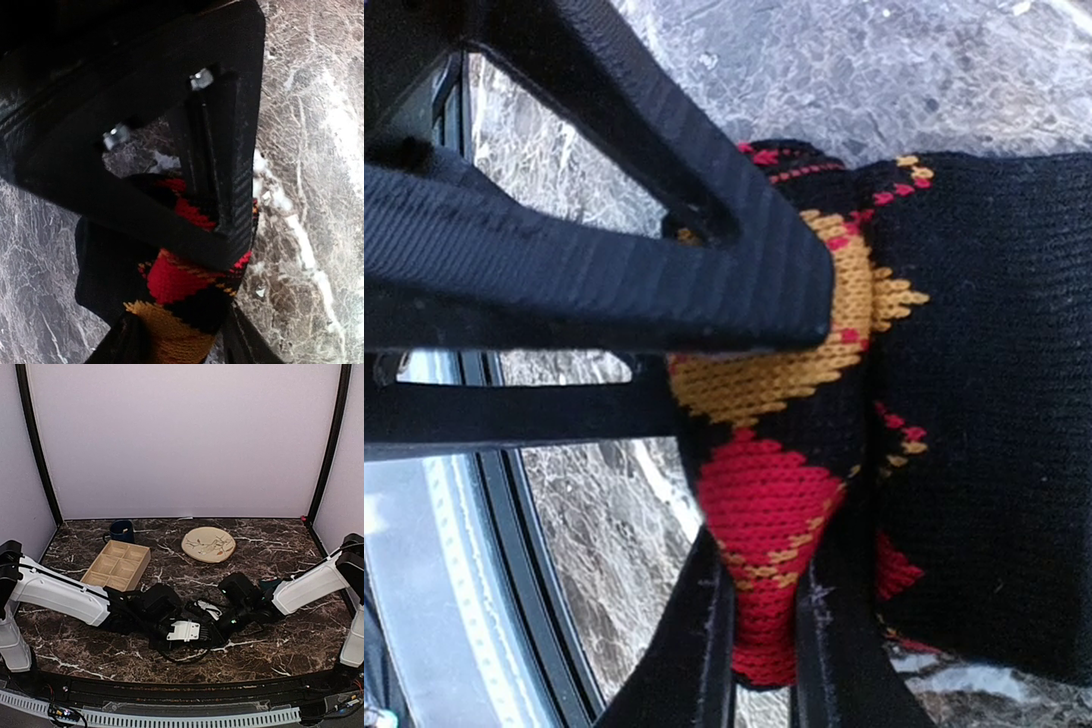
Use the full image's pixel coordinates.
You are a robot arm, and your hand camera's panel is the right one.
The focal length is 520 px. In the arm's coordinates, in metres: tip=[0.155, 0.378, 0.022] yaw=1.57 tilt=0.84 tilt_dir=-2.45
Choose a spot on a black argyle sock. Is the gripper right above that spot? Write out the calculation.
Black argyle sock: pixel (988, 424)
Going straight down, the gripper lands at: (828, 521)
Error right in the picture ≈ 0.033 m
Error up in the picture ≈ 0.022 m
Picture right, in the arm's axes = (cos(yaw), sin(yaw)) = (cos(1.57), sin(1.57)) = (0.001, 1.000)
Picture up, in the arm's axes = (-sin(yaw), cos(yaw)) = (-1.000, 0.001)
Move = error right * picture right + error up * picture up = 0.033 * (0.001, 1.000) + 0.022 * (-1.000, 0.001) = (-0.022, 0.033) m
Target = tip + move = (0.155, 0.378) + (-0.022, 0.033) = (0.133, 0.411) m
Length of the move = sqrt((-0.022)^2 + 0.033^2) = 0.040 m
Lined up (within 0.02 m)? 0.040 >= 0.02, so no
